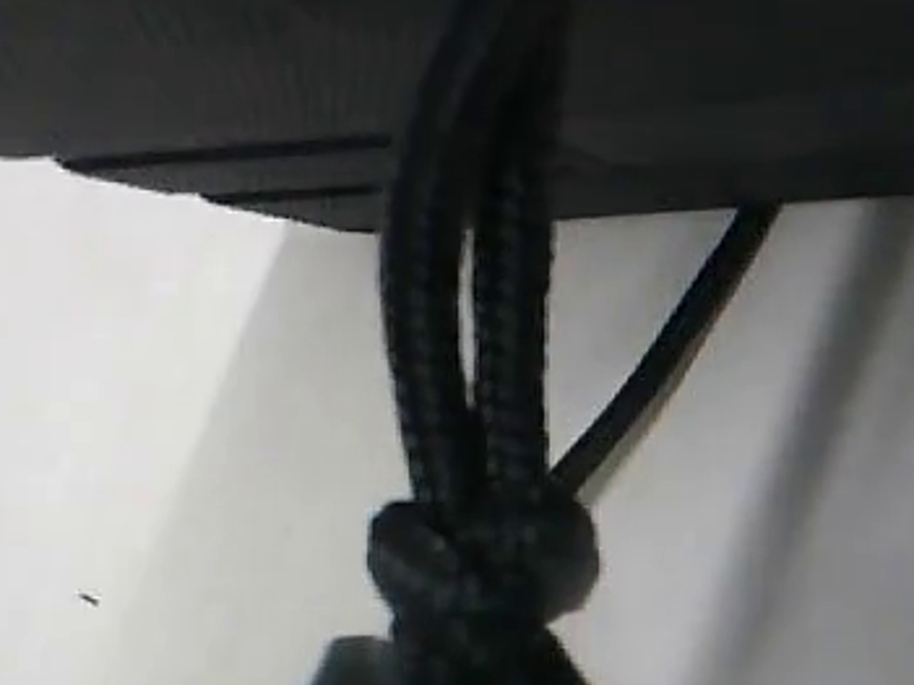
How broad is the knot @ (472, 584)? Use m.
About 0.013 m, judging by the image.
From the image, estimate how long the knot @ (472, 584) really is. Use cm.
About 2.1 cm, I think.
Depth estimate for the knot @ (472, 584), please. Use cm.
11.4 cm.
